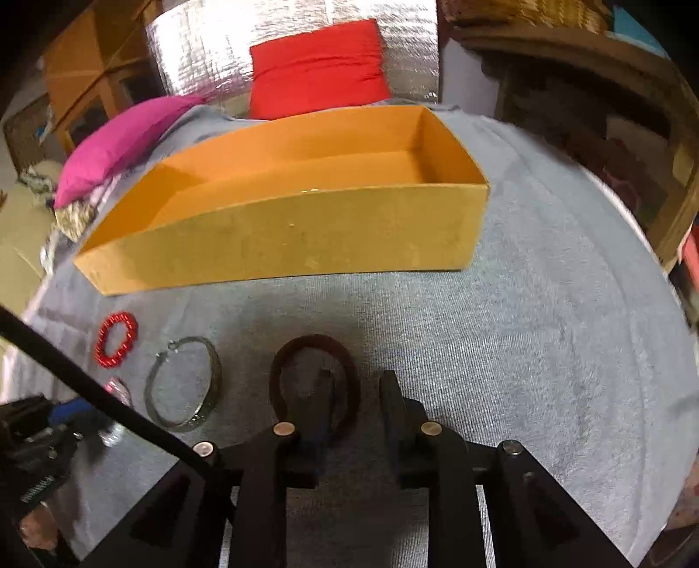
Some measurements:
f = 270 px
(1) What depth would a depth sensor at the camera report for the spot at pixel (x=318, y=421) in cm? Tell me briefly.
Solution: Roughly 8.2 cm.
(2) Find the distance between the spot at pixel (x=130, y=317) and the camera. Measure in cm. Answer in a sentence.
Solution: The depth is 17.2 cm.
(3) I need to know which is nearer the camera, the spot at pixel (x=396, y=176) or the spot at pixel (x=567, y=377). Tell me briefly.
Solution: The spot at pixel (x=567, y=377), by the look of it.
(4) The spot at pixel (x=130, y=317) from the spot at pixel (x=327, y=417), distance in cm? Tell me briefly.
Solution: Around 20.4 cm.
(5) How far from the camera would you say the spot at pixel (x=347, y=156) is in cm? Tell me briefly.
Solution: Roughly 28.1 cm from the viewpoint.
